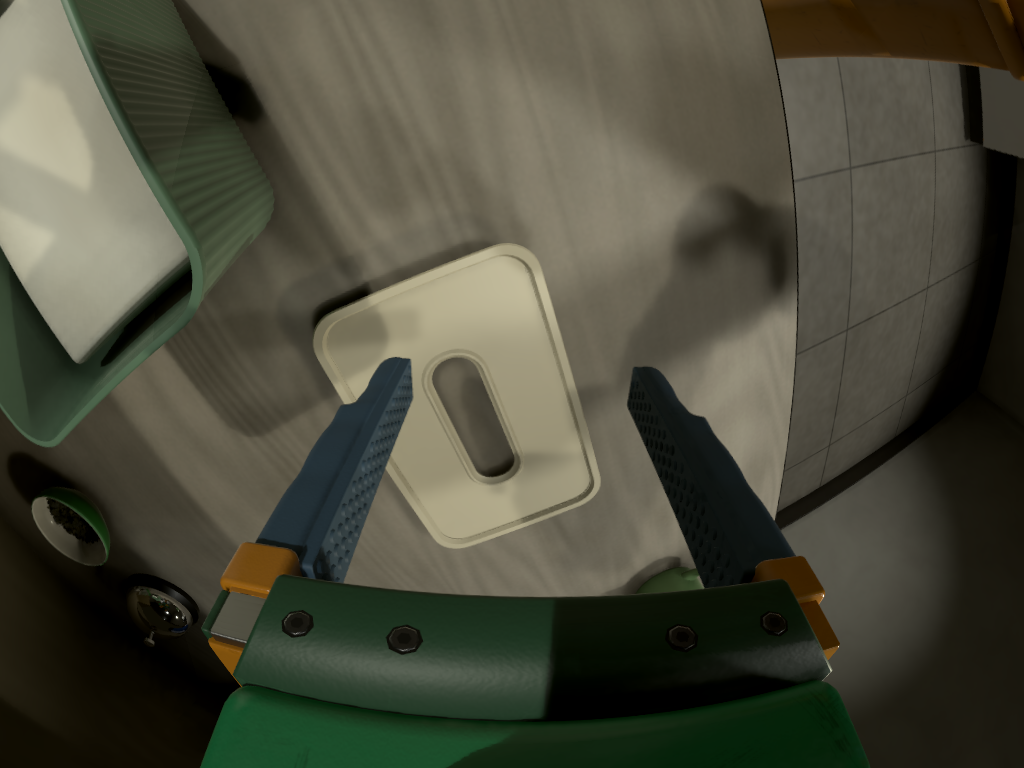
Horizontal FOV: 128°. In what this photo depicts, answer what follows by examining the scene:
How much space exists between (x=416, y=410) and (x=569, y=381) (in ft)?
0.307

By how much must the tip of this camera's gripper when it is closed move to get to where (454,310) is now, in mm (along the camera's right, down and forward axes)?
(-34, -39, 74)

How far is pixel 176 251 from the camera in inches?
5.07

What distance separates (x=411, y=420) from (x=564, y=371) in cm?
9.7

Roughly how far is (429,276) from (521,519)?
196mm

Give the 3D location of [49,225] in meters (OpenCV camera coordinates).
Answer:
(-0.181, -0.062, 0.106)

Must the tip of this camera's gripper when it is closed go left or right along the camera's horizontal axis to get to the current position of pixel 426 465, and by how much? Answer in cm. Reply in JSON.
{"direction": "left", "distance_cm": 5.9}

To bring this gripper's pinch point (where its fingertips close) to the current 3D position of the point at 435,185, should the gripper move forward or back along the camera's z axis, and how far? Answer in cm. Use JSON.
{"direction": "forward", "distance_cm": 5.0}

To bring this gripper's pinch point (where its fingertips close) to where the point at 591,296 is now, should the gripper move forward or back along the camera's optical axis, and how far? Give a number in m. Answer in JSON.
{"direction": "forward", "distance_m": 0.100}

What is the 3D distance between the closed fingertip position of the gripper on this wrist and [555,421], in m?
0.130

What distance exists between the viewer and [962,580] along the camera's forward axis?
113.9cm

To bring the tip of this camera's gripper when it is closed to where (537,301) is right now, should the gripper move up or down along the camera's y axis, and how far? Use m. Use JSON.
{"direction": "up", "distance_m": 0.045}

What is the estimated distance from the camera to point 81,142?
0.096m

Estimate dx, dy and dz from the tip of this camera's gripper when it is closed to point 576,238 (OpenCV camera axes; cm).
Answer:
(3.3, -8.1, 7.9)

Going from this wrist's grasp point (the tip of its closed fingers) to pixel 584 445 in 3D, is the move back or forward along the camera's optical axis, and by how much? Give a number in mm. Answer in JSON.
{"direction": "forward", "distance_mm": 136}

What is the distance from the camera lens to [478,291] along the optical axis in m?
0.239

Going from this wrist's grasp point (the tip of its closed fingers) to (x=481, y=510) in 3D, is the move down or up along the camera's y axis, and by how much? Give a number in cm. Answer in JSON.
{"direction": "down", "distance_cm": 9.2}

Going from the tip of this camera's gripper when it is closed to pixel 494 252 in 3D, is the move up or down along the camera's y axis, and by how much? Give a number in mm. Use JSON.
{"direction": "up", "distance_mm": 66}

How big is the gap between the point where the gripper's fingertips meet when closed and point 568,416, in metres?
0.132

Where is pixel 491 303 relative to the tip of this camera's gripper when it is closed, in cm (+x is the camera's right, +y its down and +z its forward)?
(-1.5, -4.3, 7.6)
